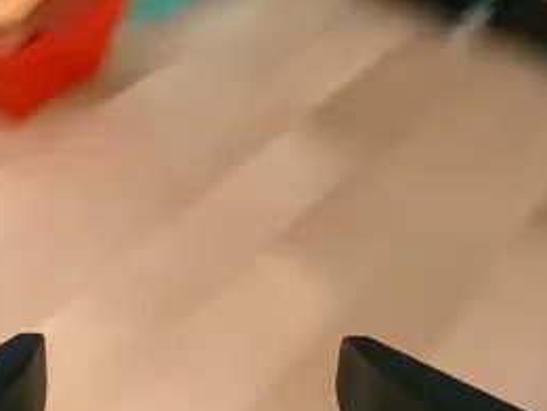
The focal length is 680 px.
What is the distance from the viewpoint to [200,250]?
350 millimetres

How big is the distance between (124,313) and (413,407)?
24.3 cm

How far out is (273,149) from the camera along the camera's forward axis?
422 mm

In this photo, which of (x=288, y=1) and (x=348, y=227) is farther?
(x=288, y=1)

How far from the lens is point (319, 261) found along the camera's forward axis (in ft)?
1.204

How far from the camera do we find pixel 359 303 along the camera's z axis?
0.354 metres

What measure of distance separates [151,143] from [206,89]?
0.228ft

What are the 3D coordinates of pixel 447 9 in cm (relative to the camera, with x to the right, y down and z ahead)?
(13.0, -15.2, 57.9)

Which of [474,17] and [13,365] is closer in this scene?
[13,365]

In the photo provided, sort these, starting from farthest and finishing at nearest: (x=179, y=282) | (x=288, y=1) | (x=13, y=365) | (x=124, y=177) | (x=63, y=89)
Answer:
(x=288, y=1) > (x=63, y=89) > (x=124, y=177) > (x=179, y=282) > (x=13, y=365)

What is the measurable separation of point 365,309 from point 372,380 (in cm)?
25.9

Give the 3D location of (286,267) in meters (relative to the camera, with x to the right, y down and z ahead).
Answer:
(0.005, 0.032, 0.358)

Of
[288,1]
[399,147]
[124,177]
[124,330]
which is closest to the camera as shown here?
[124,330]

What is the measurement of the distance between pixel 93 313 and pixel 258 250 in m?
0.096

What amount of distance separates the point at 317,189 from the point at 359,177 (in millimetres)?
32

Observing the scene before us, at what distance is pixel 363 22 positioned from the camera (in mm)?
554

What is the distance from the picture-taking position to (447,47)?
0.552 meters

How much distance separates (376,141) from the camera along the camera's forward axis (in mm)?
450

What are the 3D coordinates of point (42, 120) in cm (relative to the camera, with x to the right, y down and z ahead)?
(-13.7, -5.1, 39.0)

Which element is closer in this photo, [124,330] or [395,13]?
[124,330]

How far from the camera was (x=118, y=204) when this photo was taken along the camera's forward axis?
35.8cm

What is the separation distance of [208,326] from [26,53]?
0.172m

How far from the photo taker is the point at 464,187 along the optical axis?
438mm
